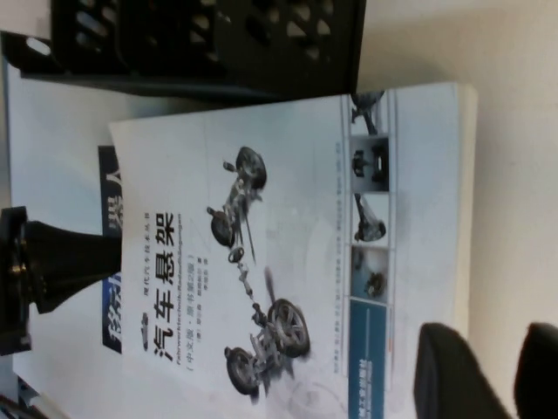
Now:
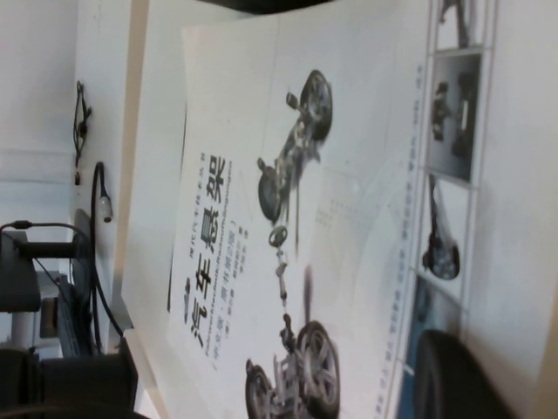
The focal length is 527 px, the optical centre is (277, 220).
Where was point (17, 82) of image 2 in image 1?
out of view
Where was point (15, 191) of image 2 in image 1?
out of view
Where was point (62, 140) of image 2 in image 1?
out of view
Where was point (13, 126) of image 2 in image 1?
out of view
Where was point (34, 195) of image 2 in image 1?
out of view
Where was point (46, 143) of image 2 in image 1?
out of view
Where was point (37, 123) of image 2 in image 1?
out of view
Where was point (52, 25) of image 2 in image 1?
out of view
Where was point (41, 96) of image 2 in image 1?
out of view
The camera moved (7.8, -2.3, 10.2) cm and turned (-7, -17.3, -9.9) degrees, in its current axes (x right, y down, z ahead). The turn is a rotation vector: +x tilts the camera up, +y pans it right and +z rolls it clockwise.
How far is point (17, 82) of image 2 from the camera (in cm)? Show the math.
Same point in image 1: out of view, so can't triangulate
Depth ≈ 112.6 cm
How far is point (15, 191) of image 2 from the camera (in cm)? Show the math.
Same point in image 1: out of view, so can't triangulate
Depth ≈ 114.2 cm
